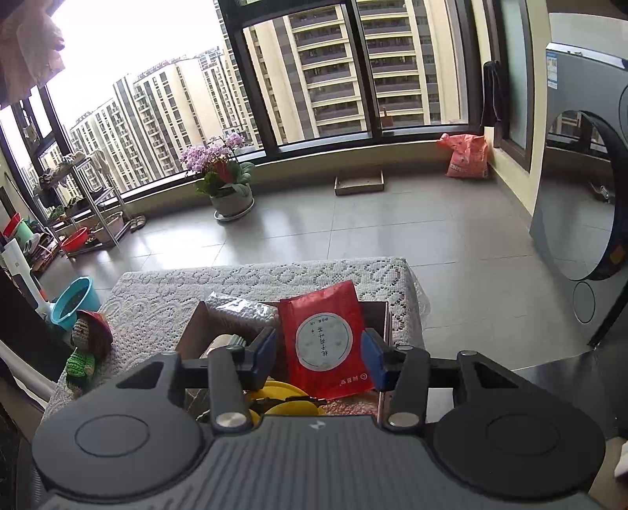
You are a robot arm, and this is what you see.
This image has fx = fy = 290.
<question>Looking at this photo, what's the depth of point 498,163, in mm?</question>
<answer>1339 mm from the camera.</answer>
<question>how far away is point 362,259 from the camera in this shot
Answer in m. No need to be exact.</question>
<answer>Point 362,259 sits about 0.39 m away.</answer>
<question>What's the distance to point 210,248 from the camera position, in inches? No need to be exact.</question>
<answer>It's about 61 in away.</answer>
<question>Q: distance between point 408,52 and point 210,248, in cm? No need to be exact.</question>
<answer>About 161 cm, straight-line.</answer>
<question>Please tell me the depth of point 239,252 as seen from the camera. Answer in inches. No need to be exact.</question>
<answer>Close to 58 in.</answer>
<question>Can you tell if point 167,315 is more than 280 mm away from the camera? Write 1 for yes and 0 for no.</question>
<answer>1</answer>
